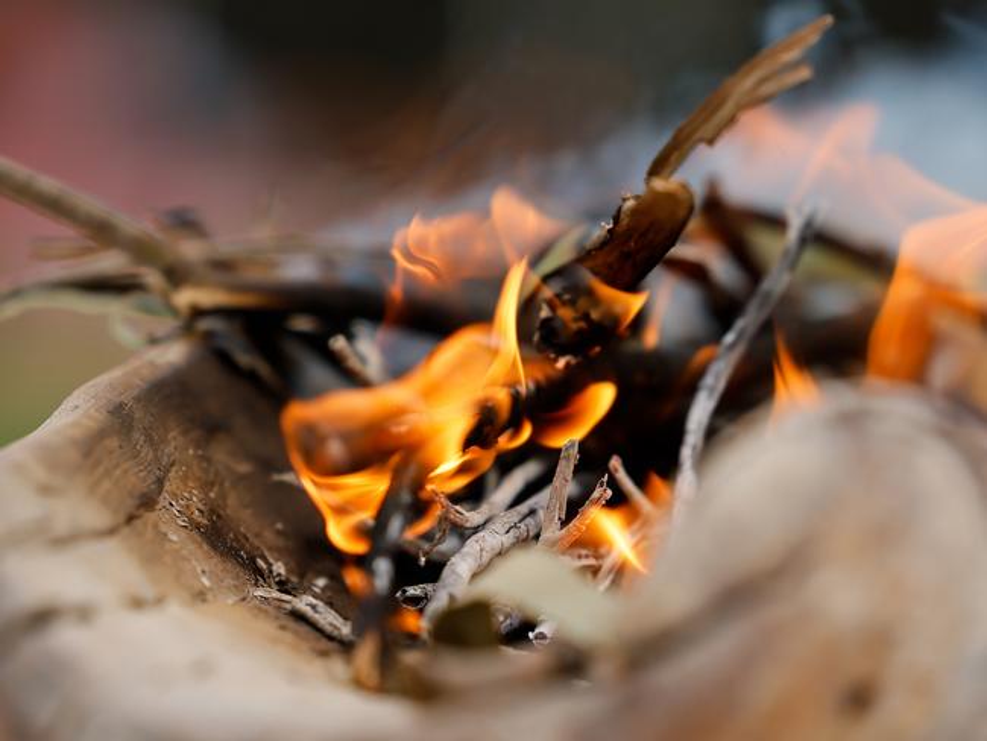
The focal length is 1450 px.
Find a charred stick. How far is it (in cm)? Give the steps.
Pixel: (661, 204)
Edge pixels: (542, 350), (828, 15)
Size in the image = sqrt((828 - 542)^2 + (350 - 15)^2) = 440 px
Real size: about 11.6 cm
Distance from the camera = focal length * real size / size in the image = 1450 * 11.6 / 440 = 38.2 cm
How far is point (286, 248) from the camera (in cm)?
49.7
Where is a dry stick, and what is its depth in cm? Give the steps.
Pixel: (729, 363)
Edge pixels: (671, 533), (805, 211)
Size in the image = sqrt((805 - 671)^2 + (533 - 211)^2) = 349 px
Real size: about 9.8 cm
Distance from the camera = focal length * real size / size in the image = 1450 * 9.8 / 349 = 40.7 cm
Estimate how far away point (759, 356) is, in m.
0.443
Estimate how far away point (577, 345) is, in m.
0.412
